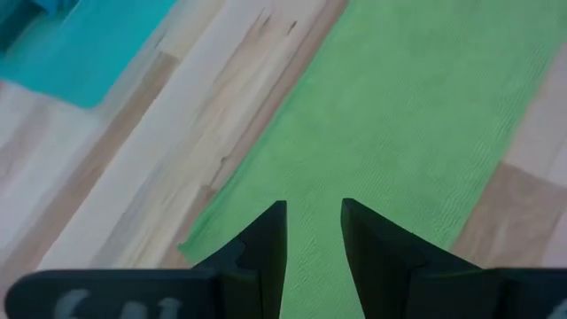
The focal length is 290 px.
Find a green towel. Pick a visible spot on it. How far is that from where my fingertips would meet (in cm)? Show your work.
Where the fingertips would meet: pixel (312, 212), depth: about 11.0 cm
Green towel: pixel (386, 136), depth: about 20.9 cm
Ahead = object depth - fingertip depth = 20.9 - 11.0 = 9.9 cm
Right of the fingertips: about 6.3 cm
Down from the fingertips: about -3.8 cm
Total distance = sqrt(ahead^2 + right^2 + down^2) = sqrt(9.9^2 + 6.3^2 + (-3.8)^2) = 12.3 cm
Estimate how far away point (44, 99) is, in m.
0.291
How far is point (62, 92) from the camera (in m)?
0.248
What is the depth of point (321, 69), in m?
0.238
